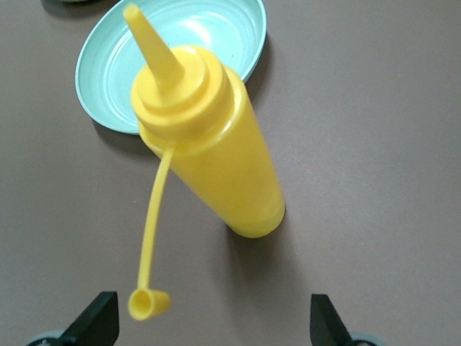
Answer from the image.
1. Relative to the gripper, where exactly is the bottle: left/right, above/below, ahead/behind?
0.007 metres to the left / 0.093 metres up / 0.034 metres back.
